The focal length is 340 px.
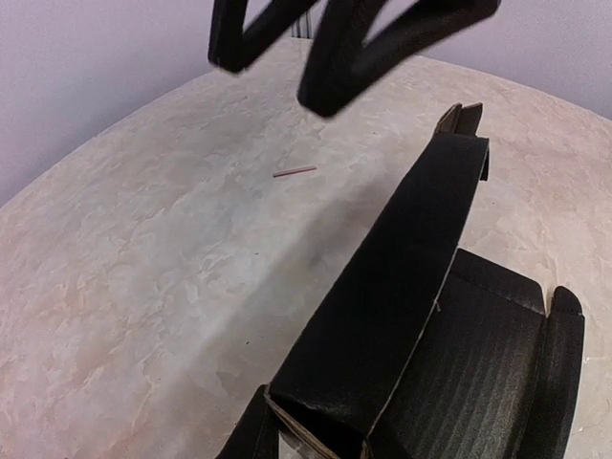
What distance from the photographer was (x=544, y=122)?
0.326 m

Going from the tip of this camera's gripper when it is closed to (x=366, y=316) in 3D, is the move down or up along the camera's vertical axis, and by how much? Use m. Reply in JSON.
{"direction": "up", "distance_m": 0.031}

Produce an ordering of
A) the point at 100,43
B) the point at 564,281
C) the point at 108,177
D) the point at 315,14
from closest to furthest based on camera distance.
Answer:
the point at 564,281, the point at 108,177, the point at 100,43, the point at 315,14

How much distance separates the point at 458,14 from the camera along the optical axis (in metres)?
0.079

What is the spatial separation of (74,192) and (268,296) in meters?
0.237

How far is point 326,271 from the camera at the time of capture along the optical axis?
0.199 meters

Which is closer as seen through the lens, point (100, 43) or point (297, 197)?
point (297, 197)

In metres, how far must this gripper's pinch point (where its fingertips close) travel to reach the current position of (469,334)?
0.093

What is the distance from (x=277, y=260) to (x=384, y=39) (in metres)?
0.148

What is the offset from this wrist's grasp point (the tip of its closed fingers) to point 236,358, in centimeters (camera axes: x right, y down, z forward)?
(-3.7, 1.5, 6.8)

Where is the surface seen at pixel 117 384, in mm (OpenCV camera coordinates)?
(-103, 84, 150)

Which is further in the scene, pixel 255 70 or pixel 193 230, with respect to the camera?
pixel 255 70

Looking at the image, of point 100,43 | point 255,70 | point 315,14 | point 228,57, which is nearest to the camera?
point 228,57

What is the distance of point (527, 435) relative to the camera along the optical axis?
4.19 inches

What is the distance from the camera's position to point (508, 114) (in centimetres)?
33.9

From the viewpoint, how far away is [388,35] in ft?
0.271

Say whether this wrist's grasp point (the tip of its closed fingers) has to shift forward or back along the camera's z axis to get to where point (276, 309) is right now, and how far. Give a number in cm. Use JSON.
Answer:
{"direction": "forward", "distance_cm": 8.8}

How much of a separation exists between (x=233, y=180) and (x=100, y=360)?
0.553 ft

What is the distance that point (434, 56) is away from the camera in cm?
49.2

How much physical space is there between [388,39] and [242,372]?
0.508 feet

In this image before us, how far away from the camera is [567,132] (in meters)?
0.314

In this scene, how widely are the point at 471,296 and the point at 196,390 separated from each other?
0.493 ft

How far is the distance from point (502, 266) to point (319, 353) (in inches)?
6.34

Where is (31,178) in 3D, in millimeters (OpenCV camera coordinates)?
(-337, -63, 313)

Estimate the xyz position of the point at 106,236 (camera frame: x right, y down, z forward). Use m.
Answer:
(-0.155, 0.005, 0.230)

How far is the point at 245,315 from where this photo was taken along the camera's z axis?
18.1 cm

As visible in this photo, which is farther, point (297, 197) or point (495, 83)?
point (495, 83)
